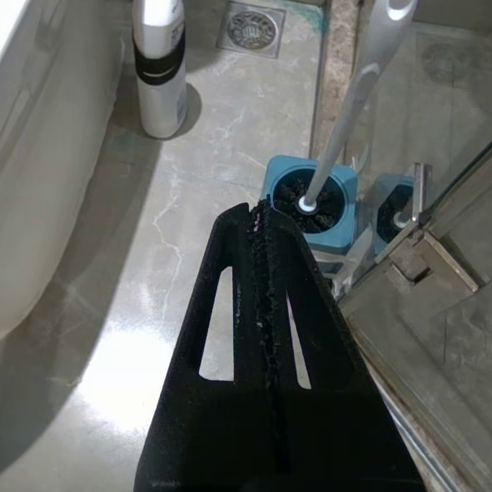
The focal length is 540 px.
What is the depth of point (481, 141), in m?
0.338
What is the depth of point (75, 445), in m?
0.636
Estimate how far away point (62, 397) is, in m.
0.656
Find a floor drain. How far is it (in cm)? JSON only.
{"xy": [252, 22], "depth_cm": 91.8}
